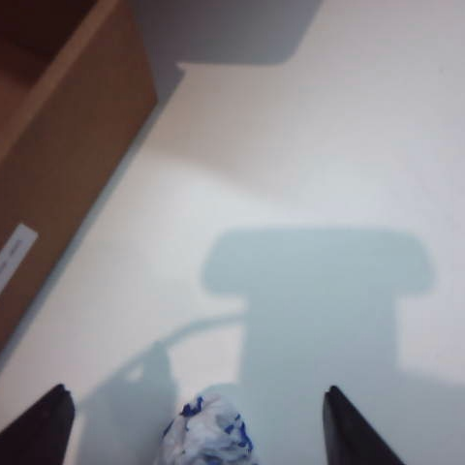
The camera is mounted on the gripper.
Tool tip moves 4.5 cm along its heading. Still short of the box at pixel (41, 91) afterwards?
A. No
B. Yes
B
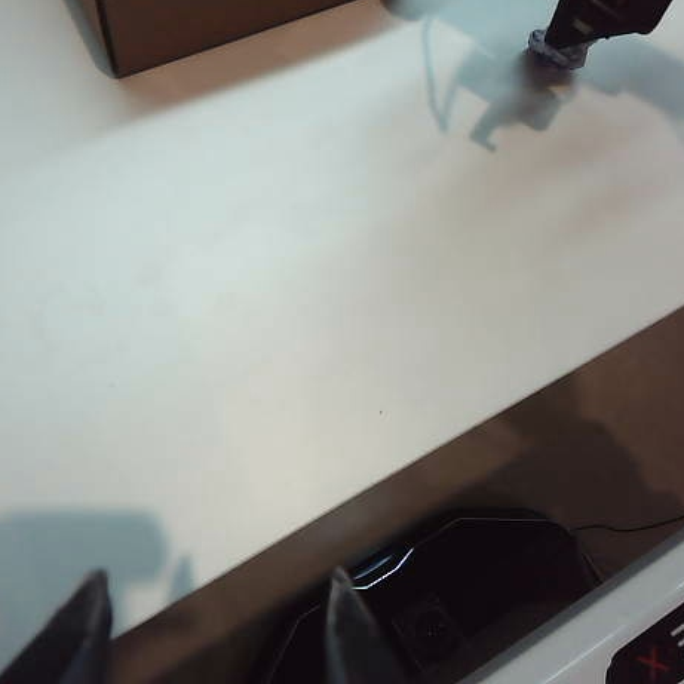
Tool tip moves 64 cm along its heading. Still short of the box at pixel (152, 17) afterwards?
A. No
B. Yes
A
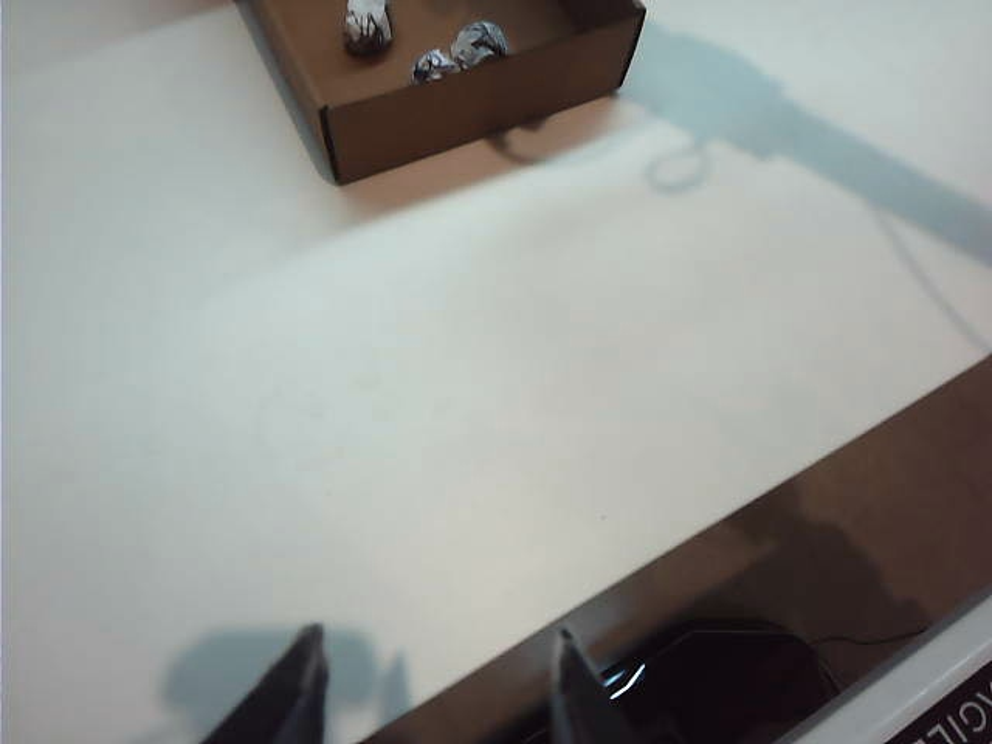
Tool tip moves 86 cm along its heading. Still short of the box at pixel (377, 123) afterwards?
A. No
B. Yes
A
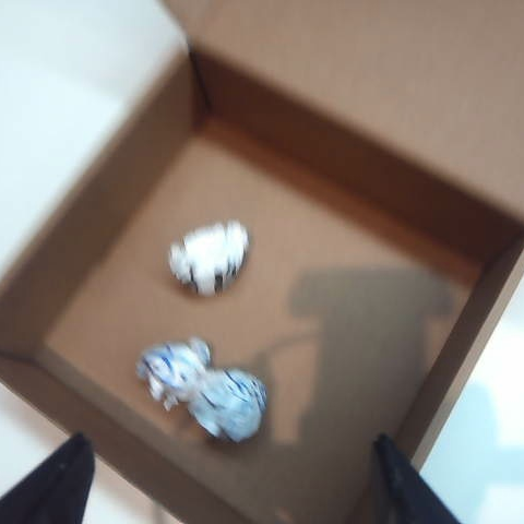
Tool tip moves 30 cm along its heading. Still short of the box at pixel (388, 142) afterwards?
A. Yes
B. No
B
